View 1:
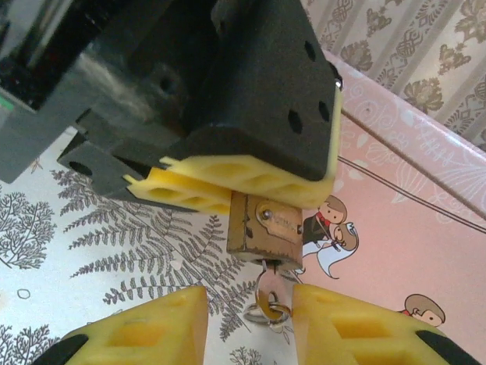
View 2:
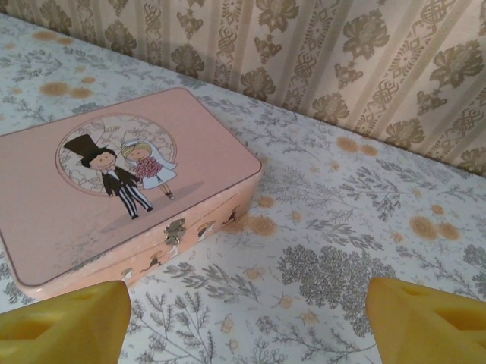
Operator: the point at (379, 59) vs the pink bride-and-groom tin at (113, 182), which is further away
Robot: the point at (379, 59)
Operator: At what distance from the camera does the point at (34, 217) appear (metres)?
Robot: ~0.25 m
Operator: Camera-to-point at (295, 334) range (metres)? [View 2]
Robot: ~0.31 m
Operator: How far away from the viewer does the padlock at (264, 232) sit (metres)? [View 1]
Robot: ~0.09 m
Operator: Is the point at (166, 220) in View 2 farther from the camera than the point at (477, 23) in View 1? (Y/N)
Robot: N
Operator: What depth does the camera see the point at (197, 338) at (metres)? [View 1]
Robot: ~0.08 m
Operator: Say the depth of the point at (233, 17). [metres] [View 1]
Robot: ~0.07 m
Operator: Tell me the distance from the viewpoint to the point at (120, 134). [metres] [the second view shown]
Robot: ~0.32 m
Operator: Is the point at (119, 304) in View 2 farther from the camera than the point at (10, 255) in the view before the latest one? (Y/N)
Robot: N
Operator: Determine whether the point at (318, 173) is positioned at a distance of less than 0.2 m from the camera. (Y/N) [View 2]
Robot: N
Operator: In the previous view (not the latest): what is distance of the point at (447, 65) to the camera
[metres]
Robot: ~0.49 m
